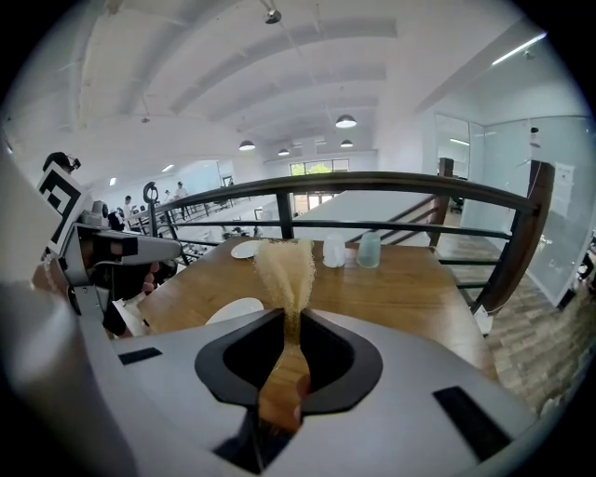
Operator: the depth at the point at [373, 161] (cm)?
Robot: 414.3 cm
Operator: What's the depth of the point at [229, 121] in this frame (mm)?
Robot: 3288 mm
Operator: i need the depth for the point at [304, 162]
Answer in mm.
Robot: 5124 mm
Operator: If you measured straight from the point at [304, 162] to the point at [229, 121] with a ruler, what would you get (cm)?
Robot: 300.0 cm
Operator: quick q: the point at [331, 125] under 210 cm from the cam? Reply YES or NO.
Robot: NO
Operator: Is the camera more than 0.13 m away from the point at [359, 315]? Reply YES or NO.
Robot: YES
